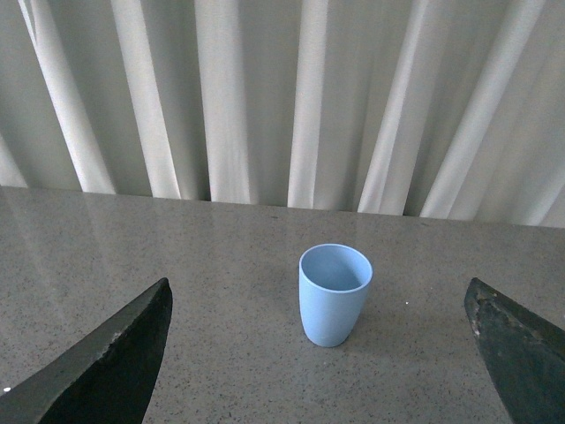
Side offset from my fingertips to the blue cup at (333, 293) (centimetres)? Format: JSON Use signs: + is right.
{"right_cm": 4.2}
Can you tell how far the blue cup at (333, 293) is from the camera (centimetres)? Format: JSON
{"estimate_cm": 34.8}
